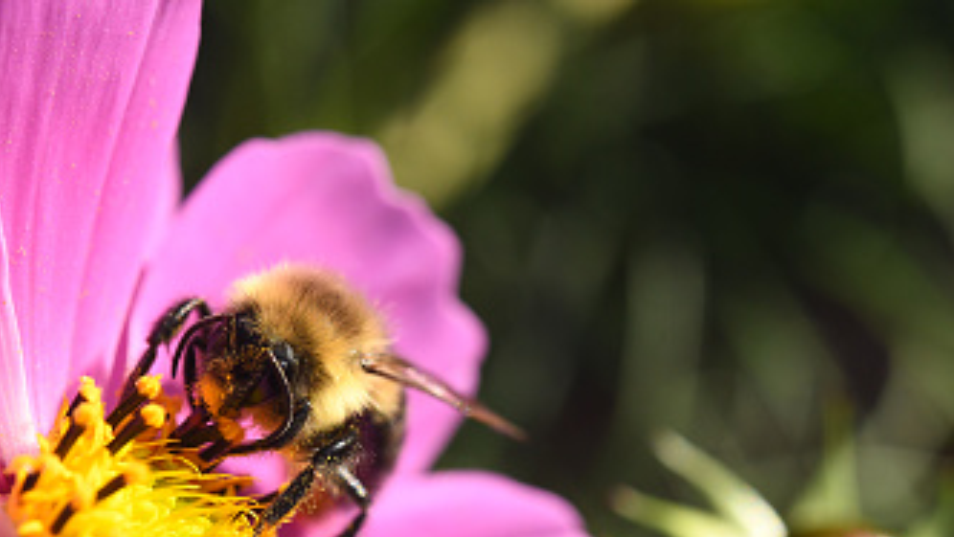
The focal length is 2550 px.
the bee range from camera - 4.8 inches
